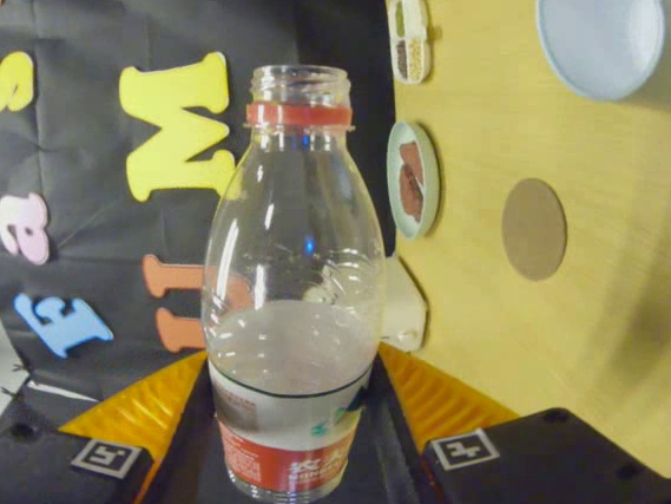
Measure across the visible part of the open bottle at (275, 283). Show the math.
True size ~ 5.3 cm
Endpoints: (203, 279), (382, 291)
Apparent size = sqrt((382 - 203)**2 + (291 - 279)**2) = 179 px
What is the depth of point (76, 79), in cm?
88.2
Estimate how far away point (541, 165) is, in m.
0.31
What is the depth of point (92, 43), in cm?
85.1
